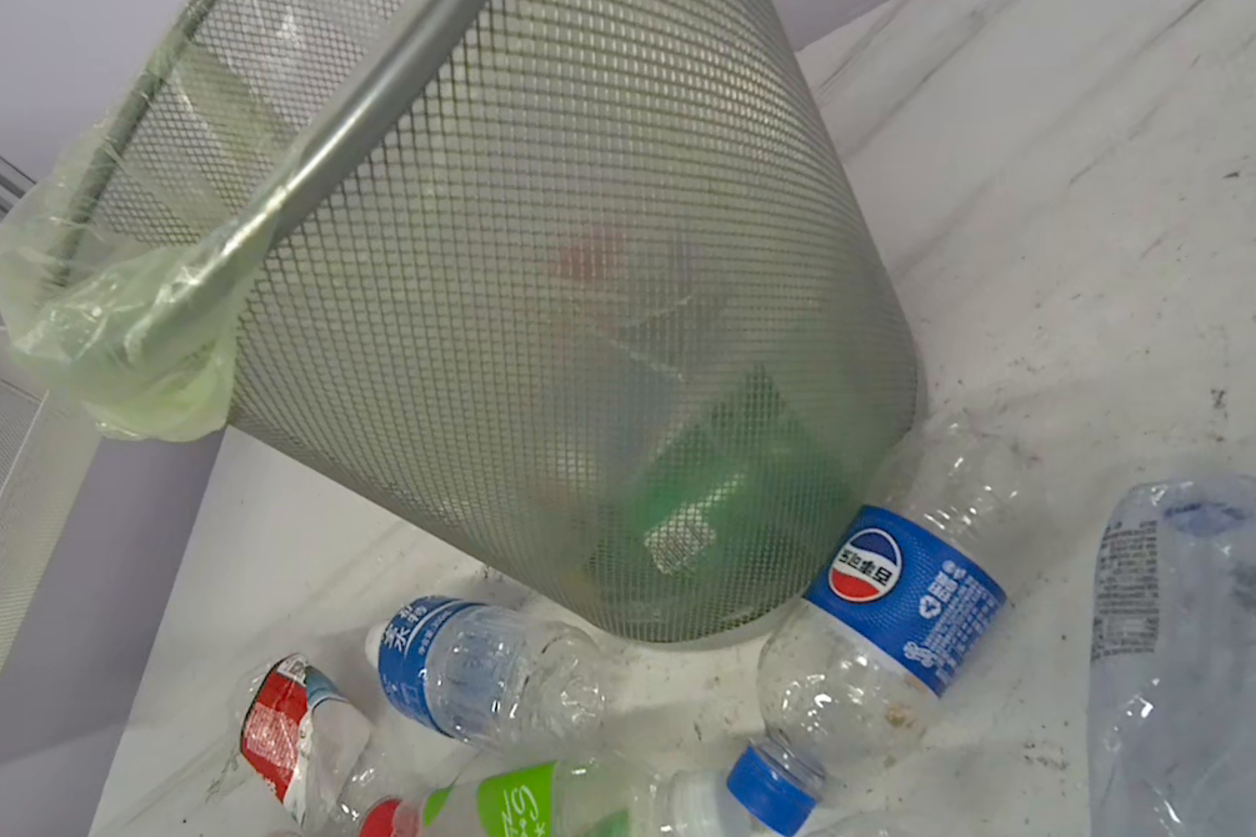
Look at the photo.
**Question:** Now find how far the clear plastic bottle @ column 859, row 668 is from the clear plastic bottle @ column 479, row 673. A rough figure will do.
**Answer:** About 18 cm, straight-line.

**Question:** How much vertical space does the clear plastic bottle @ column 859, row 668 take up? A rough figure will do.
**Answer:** It stands 6 cm high.

